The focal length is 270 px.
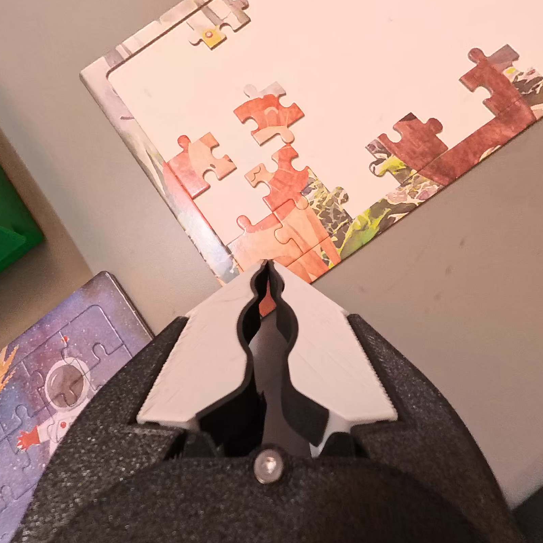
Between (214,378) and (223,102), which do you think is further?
(223,102)

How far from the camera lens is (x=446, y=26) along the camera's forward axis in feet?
0.591

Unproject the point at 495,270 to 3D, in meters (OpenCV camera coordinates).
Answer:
(0.118, 0.000, 0.144)

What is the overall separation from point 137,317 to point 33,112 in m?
0.171

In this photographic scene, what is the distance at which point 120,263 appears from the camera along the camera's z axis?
16.9 cm

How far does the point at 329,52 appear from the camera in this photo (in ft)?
0.609

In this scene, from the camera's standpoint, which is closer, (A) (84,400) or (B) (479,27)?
(A) (84,400)

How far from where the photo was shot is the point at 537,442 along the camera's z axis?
0.407ft

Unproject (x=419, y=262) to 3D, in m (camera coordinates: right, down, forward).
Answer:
(0.081, -0.004, 0.150)

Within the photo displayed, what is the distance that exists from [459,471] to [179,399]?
62 millimetres

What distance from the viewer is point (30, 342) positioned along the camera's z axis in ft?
0.523

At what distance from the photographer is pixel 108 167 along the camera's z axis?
18.5 cm

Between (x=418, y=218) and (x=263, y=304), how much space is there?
9.9 cm

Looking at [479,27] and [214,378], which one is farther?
[479,27]

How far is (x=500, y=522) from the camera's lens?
1.76 inches

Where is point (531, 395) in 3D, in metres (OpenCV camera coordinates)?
(0.127, 0.061, 0.129)

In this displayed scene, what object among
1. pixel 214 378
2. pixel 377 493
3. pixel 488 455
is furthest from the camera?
pixel 488 455

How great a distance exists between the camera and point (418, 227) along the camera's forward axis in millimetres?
154

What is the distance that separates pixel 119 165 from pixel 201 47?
99 millimetres

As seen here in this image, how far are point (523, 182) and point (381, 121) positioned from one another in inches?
3.33

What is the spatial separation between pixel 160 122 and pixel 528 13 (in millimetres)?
236

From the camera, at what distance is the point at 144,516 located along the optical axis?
0.042 metres

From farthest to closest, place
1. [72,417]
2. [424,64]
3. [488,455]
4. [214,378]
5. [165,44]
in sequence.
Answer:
[165,44]
[424,64]
[72,417]
[488,455]
[214,378]
